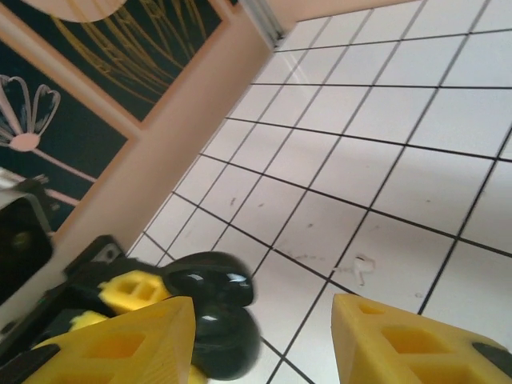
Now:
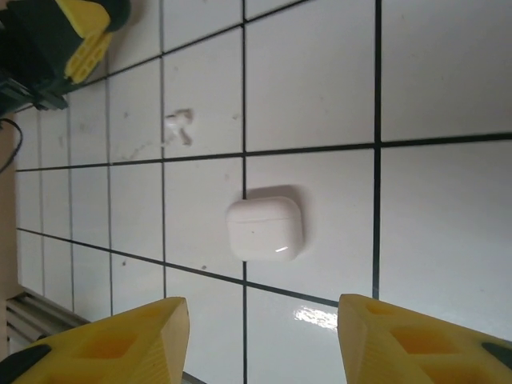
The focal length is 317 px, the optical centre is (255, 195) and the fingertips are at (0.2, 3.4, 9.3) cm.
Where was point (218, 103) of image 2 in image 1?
[404, 275]
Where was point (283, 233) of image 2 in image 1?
out of view
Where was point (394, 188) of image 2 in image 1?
out of view
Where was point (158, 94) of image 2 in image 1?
[350, 231]
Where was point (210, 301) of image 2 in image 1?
out of view
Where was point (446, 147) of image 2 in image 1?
out of view
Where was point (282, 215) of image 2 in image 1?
out of view
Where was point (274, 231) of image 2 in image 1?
out of view
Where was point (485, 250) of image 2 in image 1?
out of view
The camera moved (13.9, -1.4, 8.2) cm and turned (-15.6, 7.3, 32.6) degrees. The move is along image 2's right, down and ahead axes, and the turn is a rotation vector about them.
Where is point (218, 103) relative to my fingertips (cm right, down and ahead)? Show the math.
Same point in image 1: (404, 275)
Lens distortion: small
With the camera's turn undone = (404, 275) rotated by (15.6, -7.3, -32.6) degrees = (354, 113)
Parallax in x = 354 - 218 = 136 px
Pixels from centre = 354 - 255 = 99 px
Depth = (focal length * move right - pixels from centre * move ahead) / parallax = (317 * 13.9 - 99 * 8.2) / 136 = (4406.3 - 811.8) / 136 = 3594.5 / 136 = 26.4 cm
Right of the camera = (x - centre x) * depth / focal length = (218 - 255) * 26.4 / 317 = -3.1 cm
Down from the camera = (y - centre y) * depth / focal length = (103 - 195) * 26.4 / 317 = -7.7 cm
Offset = (right, down, depth) - fingertips = (-3.1, -7.7, 26.4) - (0.2, 3.4, 9.3) = (-3.3, -11.1, 17.1) cm
Between the fingers? no
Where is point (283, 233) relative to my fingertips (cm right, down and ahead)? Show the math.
Same point in image 1: out of view, so can't triangulate
Depth ≈ 21.1 cm
Right of the camera = (x - centre x) * depth / focal length = (283 - 255) * 21.1 / 317 = 1.9 cm
Down from the camera = (y - centre y) * depth / focal length = (233 - 195) * 21.1 / 317 = 2.5 cm
Offset = (right, down, depth) - fingertips = (1.9, 2.5, 21.1) - (0.2, 3.4, 9.3) = (1.7, -0.9, 11.8) cm
Between the fingers? no
